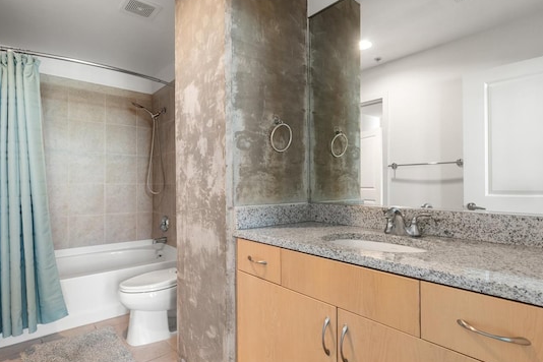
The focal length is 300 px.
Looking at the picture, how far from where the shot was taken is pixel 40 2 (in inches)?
82.4

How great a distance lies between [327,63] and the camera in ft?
5.85

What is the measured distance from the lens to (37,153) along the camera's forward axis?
209 cm

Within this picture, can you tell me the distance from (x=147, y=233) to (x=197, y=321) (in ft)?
6.90

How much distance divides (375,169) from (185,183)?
107 cm

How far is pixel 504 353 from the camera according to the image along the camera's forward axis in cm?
65

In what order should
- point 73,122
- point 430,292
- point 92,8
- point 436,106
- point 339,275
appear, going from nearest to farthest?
1. point 430,292
2. point 339,275
3. point 436,106
4. point 92,8
5. point 73,122

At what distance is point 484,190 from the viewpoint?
3.93 ft

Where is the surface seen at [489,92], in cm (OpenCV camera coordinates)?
(84, -34, 118)

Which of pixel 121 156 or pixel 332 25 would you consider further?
pixel 121 156

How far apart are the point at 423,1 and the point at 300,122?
0.80 m

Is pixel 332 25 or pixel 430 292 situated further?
pixel 332 25

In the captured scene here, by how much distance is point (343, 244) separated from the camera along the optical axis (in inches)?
51.1

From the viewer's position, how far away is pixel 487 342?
0.67 metres

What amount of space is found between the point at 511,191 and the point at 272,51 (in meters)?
1.25

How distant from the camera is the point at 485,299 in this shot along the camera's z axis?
674mm

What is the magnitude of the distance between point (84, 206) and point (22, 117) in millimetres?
1257

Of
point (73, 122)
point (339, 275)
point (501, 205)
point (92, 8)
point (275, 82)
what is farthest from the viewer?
point (73, 122)

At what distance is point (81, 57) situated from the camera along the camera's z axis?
2.98 meters

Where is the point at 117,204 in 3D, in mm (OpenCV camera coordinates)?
(-1686, 263, 3269)

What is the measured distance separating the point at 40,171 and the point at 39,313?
3.29 ft

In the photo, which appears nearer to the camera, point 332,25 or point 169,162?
point 332,25

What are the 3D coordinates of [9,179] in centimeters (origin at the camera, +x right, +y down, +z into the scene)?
(-175, -1, 199)
